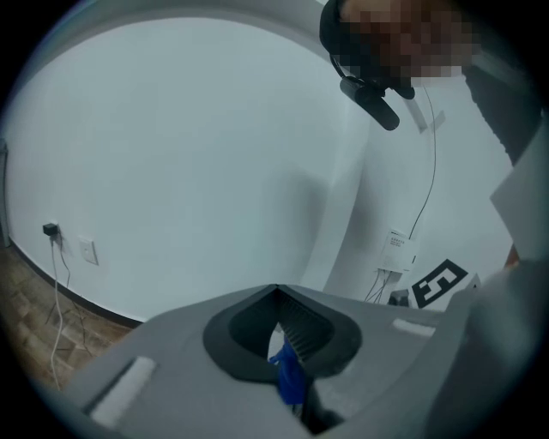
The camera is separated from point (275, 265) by 443 millimeters.
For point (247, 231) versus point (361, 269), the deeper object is point (361, 269).
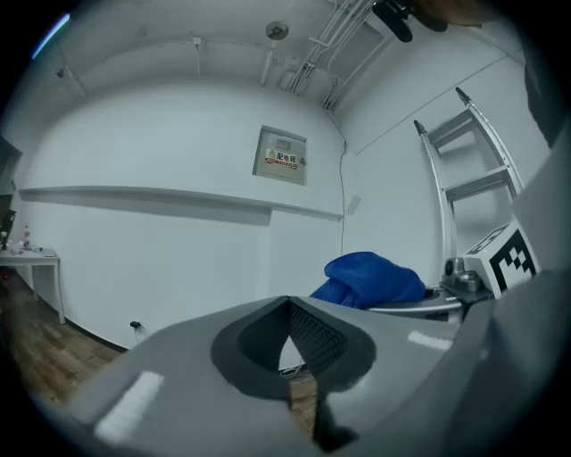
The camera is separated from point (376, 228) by 1010 millimeters.
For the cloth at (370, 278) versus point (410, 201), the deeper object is point (410, 201).
